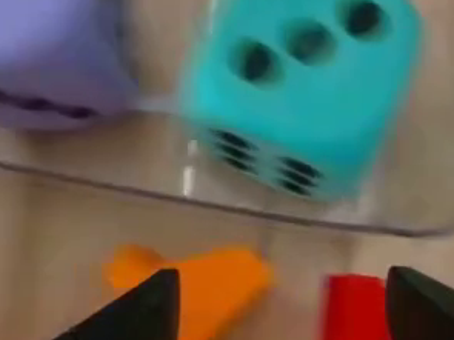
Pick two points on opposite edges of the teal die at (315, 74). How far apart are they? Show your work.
True size ≈ 7.7 cm
Edge pixels: (211, 24), (398, 115)
Apparent size = √((398 - 211)² + (115 - 24)²) = 208 px
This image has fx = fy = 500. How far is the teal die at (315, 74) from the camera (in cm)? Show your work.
Depth = focal length × true size / apparent size = 500 × 7.7 / 208 = 18.5 cm
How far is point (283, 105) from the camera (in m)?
0.179
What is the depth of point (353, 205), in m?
0.256
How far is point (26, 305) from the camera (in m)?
0.253
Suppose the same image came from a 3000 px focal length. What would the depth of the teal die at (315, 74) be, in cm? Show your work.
Depth = focal length × true size / apparent size = 3000 × 7.7 / 208 = 111.1 cm
